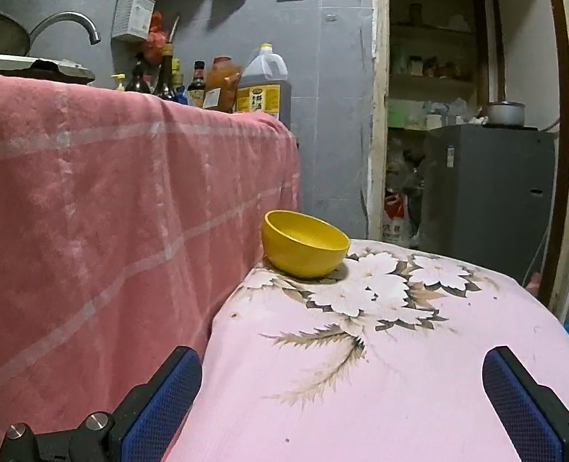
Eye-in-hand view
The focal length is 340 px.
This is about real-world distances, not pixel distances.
Straight-line distance, the spot at pixel 263,449 to the spot at pixel 246,109: 75.9 cm.
Compared with the spot at pixel 457,321, the spot at pixel 246,109 is farther from the lens by 41.7 cm.
Depth-wise, of the spot at pixel 485,2 and the spot at pixel 471,138, the nearer is the spot at pixel 471,138.
The Euclidean distance from the spot at pixel 471,138 to the spot at pixel 211,407 measures 131.6 cm.
The spot at pixel 211,407 has a depth from the camera of 24.8 cm.
Comparing how far the spot at pixel 159,81 and the spot at pixel 263,449 are from the camera, the nearer is the spot at pixel 263,449.
The 3D distance between the spot at pixel 457,321 and the spot at pixel 485,2 comes to 238.1 cm.
